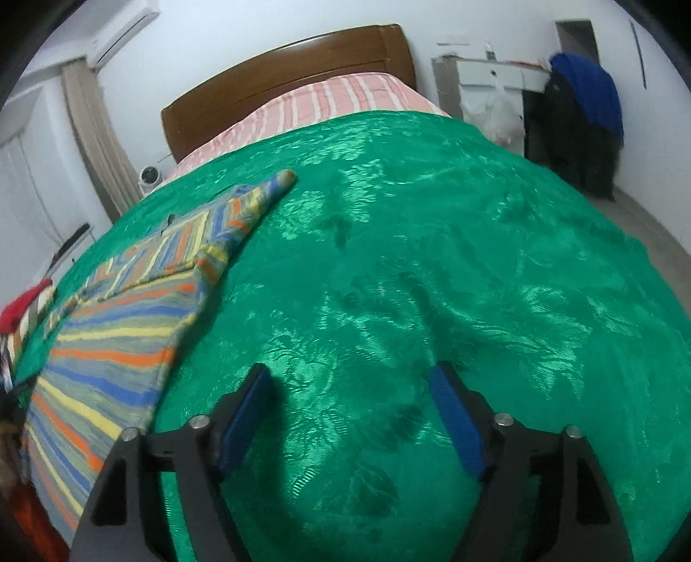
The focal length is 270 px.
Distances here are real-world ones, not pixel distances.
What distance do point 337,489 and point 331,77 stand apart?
5.922 feet

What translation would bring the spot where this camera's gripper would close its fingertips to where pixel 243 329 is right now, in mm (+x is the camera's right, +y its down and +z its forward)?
(-64, -16, 24)

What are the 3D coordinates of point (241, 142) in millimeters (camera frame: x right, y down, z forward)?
(-558, -810, 1164)

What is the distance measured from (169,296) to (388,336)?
18.0 centimetres

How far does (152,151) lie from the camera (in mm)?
1588

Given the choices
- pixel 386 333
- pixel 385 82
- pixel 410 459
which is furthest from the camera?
pixel 385 82

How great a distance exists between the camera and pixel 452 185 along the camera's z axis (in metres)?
0.205

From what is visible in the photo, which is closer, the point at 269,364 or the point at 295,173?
the point at 269,364

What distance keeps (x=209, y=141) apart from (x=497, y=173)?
6.391 feet

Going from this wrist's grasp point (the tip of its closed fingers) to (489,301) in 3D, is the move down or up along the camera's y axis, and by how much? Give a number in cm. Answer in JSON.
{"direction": "up", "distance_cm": 3.3}

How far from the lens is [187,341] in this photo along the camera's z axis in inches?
5.92

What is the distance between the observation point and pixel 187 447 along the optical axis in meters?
0.056

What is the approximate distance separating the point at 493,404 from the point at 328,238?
0.162 m

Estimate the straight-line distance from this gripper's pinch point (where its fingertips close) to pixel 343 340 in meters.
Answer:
0.014

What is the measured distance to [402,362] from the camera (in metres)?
0.114

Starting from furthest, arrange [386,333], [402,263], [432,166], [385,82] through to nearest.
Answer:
[385,82]
[432,166]
[402,263]
[386,333]

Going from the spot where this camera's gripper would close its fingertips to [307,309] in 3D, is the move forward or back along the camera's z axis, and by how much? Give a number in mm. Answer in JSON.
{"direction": "forward", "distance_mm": 26}

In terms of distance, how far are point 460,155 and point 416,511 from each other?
339mm

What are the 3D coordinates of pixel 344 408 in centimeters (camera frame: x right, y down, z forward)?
(-0.1, 4.8, 10.6)

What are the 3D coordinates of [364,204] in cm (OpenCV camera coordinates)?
(1.5, -7.8, 22.0)

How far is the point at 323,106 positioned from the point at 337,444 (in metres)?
1.414

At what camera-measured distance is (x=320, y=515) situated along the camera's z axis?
7.6cm

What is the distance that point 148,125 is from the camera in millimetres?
1417

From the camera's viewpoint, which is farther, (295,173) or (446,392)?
(295,173)

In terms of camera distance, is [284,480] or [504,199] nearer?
[284,480]

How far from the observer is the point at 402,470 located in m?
0.085

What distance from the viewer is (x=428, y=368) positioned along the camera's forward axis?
0.110 meters
